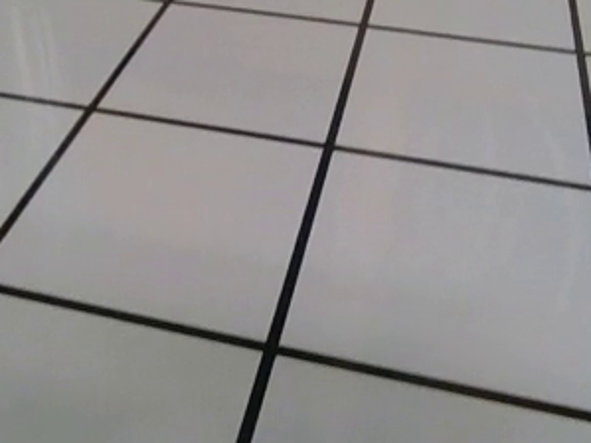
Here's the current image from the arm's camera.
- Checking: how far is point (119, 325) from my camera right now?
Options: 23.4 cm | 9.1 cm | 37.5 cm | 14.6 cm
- 23.4 cm
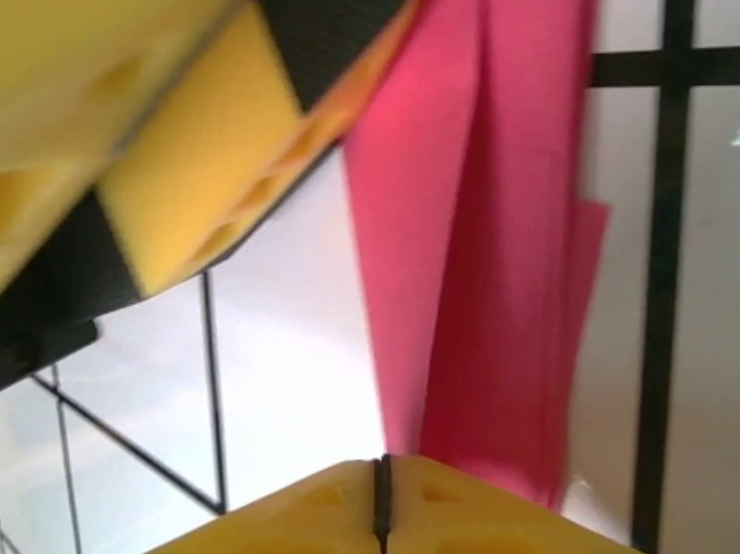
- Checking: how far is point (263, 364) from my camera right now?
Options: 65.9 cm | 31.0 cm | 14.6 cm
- 14.6 cm
